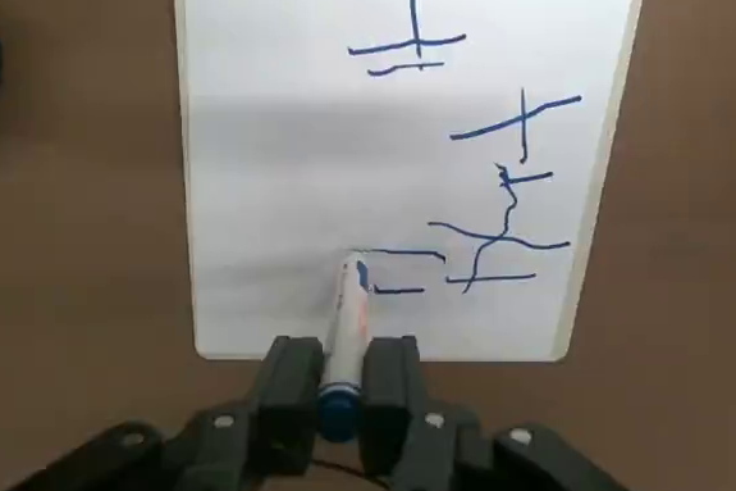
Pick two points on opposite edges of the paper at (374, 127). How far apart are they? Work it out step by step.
Real span ≈ 21.9 cm
Edges: (184, 127), (613, 127)
Apparent span = 613 − 184 = 429 px
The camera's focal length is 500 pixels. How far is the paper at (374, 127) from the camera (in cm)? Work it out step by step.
Depth = focal length × real span / apparent span = 500 × 21.9 / 429 = 25.5 cm
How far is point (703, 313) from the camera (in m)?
0.301
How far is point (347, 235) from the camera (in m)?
0.267
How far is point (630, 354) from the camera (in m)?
0.307
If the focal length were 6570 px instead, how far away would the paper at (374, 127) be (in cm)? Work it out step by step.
Depth = focal length × real span / apparent span = 6570 × 21.9 / 429 = 335.4 cm
